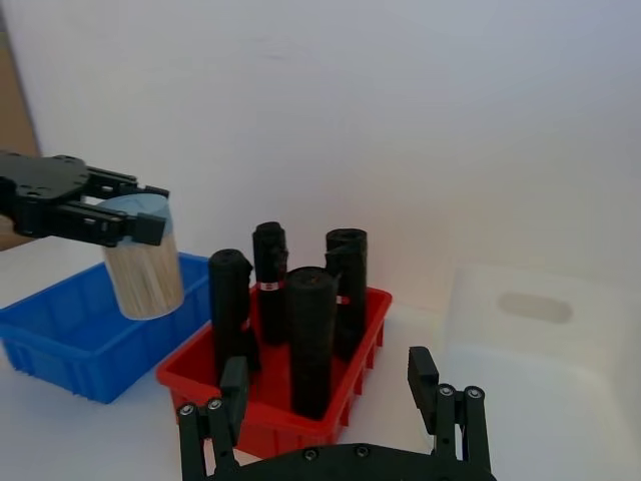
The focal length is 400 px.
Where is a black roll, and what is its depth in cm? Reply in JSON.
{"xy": [310, 286], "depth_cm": 33.7}
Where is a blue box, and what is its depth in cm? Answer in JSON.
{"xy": [67, 336], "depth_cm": 53.0}
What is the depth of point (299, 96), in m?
0.564
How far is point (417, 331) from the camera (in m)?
0.554
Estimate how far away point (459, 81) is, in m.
0.474
